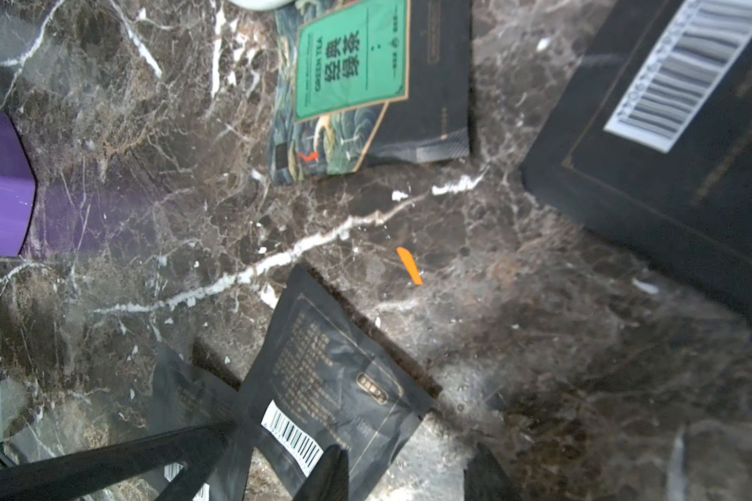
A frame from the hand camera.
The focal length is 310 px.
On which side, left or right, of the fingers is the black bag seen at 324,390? left
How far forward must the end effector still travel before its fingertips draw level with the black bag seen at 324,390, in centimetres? 3.6
